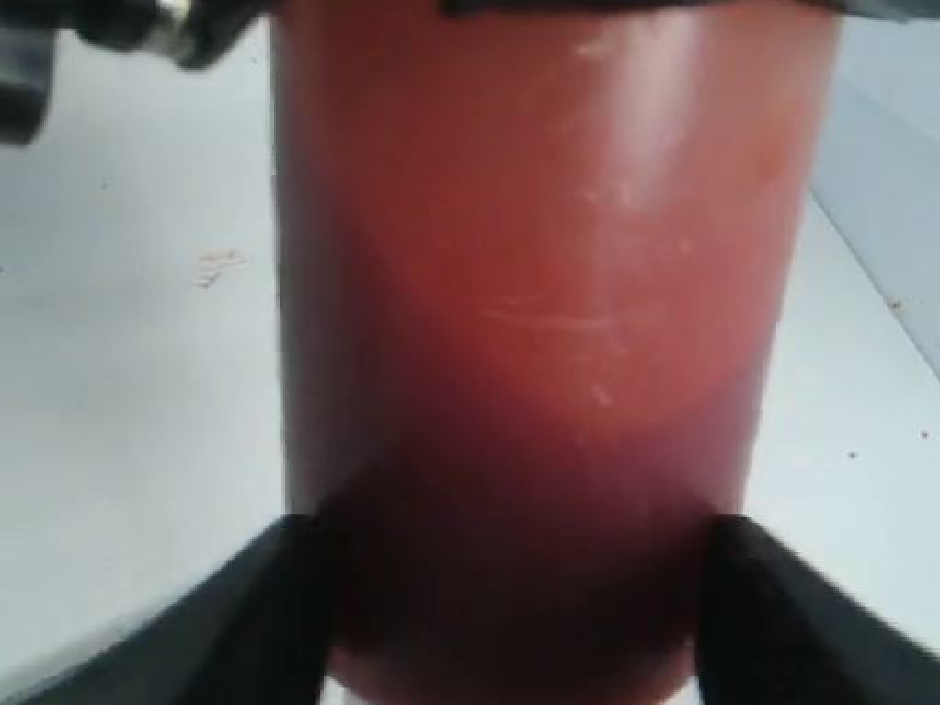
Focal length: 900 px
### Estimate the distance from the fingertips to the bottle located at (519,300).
About 0.051 m straight-line.

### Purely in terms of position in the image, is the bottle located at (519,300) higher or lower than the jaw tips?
In the image, the bottle located at (519,300) appears higher than the jaw tips.

